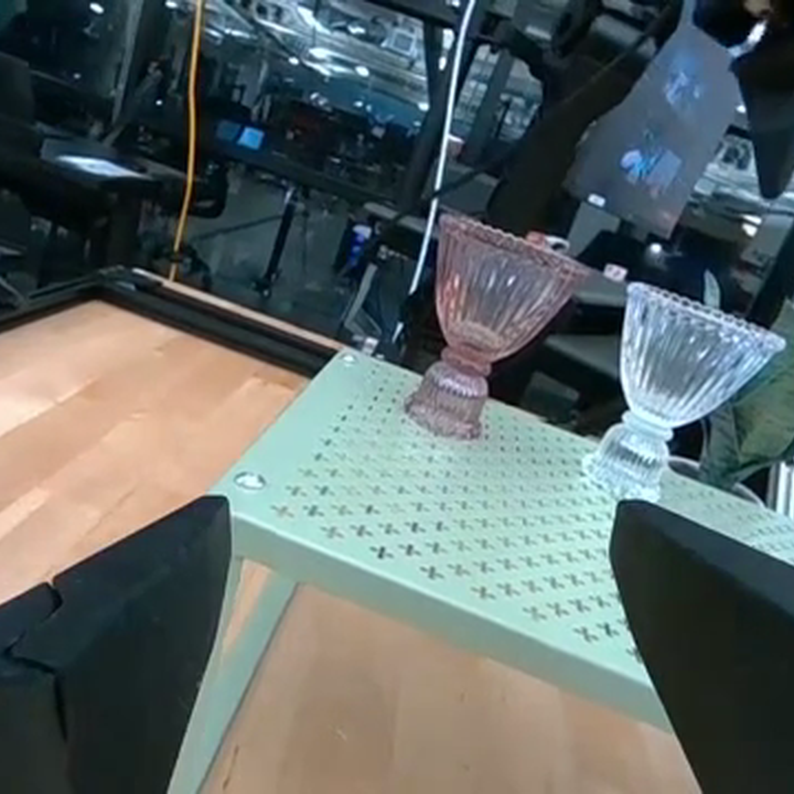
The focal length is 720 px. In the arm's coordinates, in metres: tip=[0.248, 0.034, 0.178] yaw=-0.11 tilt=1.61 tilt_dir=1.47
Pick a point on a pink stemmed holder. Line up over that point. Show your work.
Pink stemmed holder: pixel (506, 279)
Where the gripper would land: below the image
Offset right in the image: about 0.046 m
Offset up in the image: about 0.198 m
Image right, in the arm's axes = (cos(yaw), sin(yaw)) = (cos(-0.11), sin(-0.11)) = (0.994, -0.110)
Image up, in the arm's axes = (-sin(yaw), cos(yaw)) = (0.110, 0.994)
Move = offset right * image right + offset up * image up = 0.046 * (0.994, -0.110) + 0.198 * (0.110, 0.994) = (0.068, 0.192) m
Goal = tip + move = (0.248, 0.034) + (0.068, 0.192) = (0.316, 0.226) m
Length of the move = sqrt(0.068^2 + 0.192^2) = 0.204 m
Lined up already (within 0.02 m)? 0.204 >= 0.02, so no
